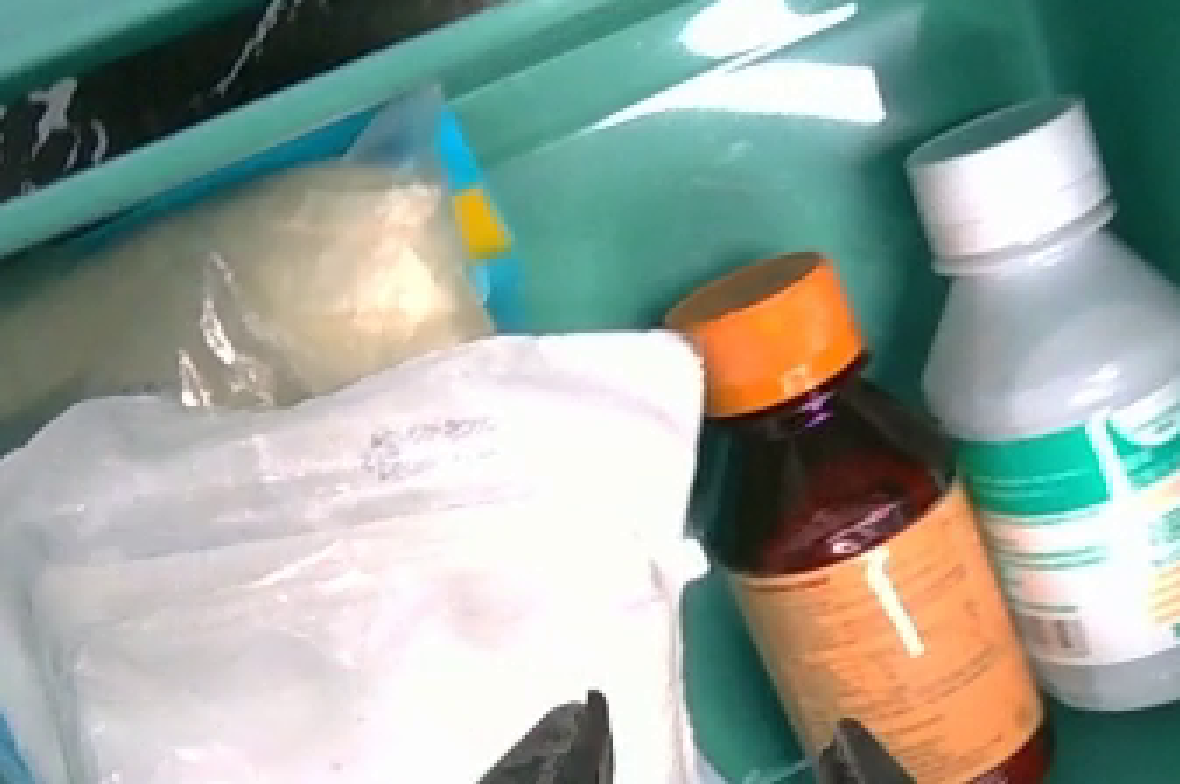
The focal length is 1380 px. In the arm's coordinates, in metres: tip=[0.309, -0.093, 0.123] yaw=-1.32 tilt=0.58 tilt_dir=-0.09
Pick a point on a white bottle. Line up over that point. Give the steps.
White bottle: pixel (1066, 376)
Spot straight below the gripper: (639, 594)
Gap right in the image: about 0.070 m
Gap up in the image: about 0.025 m
Image right, in the arm's axes = (cos(yaw), sin(yaw)) = (cos(-1.32), sin(-1.32)) = (0.248, -0.969)
Image up, in the arm's axes = (-sin(yaw), cos(yaw)) = (0.969, 0.248)
Move = gap right * image right + gap up * image up = 0.070 * (0.248, -0.969) + 0.025 * (0.969, 0.248) = (0.042, -0.062) m
Target = tip + move = (0.309, -0.093) + (0.042, -0.062) = (0.351, -0.155) m
Distance to move = sqrt(0.042^2 + (-0.062)^2) = 0.075 m
Lined up before the move (within 0.02 m)? 0.075 >= 0.02, so no
